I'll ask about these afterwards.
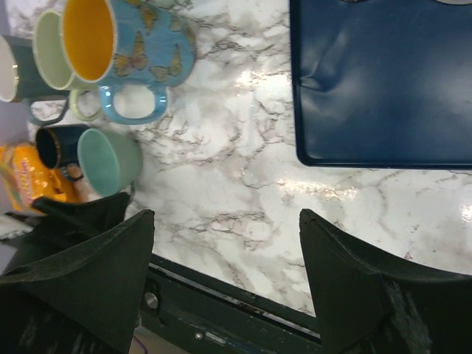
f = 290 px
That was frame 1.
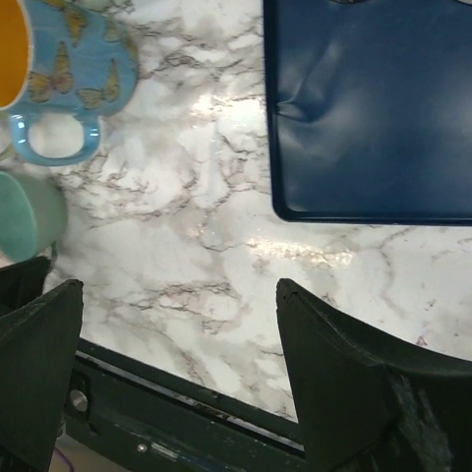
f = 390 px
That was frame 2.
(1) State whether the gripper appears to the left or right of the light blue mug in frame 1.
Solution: right
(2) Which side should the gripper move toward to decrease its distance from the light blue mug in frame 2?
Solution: left
